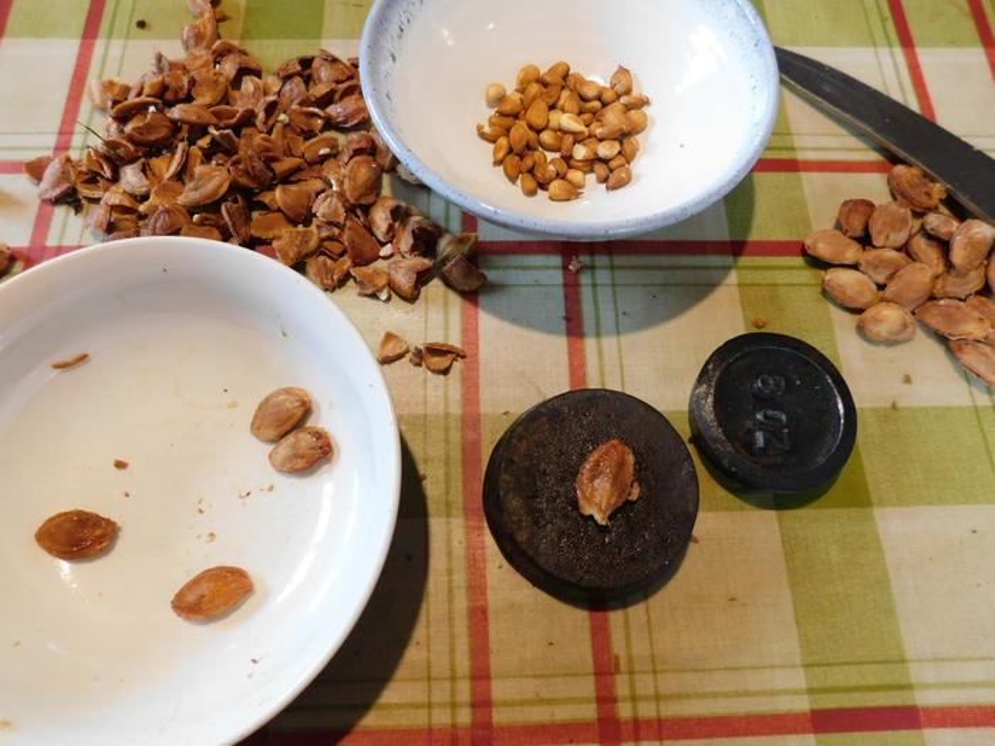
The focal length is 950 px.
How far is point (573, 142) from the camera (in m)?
0.302
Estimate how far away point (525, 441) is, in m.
0.267
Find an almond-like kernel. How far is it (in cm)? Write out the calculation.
Location: (606, 480)
Edges: (594, 519), (620, 441)
Apparent size = √((620 - 594)² + (519 - 441)²) = 82 px
Physical size ≈ 2.2 cm
Distance = focal length · physical size / apparent size = 950 · 2.2 / 82 = 25.5 cm
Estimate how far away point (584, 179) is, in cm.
29.7
